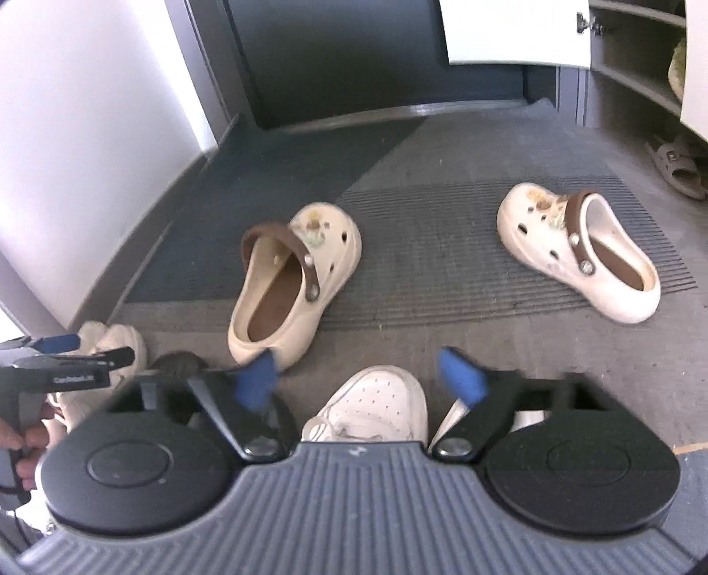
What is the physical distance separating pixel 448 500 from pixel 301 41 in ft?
3.330

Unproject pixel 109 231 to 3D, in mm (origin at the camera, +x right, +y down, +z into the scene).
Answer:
(-520, -119, 527)

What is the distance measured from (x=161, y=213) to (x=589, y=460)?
86.0 cm

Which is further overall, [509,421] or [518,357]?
[518,357]

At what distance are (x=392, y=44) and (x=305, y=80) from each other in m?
0.269

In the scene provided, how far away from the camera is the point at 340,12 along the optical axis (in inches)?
25.89

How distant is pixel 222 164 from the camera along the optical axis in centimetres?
82.9

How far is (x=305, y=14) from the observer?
2.189ft

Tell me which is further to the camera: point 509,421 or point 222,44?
point 222,44

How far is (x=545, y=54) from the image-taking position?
0.519 m

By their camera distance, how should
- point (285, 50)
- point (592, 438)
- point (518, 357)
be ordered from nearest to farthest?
point (592, 438)
point (518, 357)
point (285, 50)

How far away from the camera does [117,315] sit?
0.531 m

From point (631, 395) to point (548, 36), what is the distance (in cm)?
73.2

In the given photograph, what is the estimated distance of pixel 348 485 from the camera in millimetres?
53

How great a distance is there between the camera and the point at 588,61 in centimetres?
49.1

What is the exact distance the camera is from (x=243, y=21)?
0.677 metres

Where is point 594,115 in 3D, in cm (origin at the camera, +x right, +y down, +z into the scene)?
(58.4, -43.6, 58.6)

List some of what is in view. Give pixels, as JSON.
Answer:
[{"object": "entry mat", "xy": [443, 146]}]
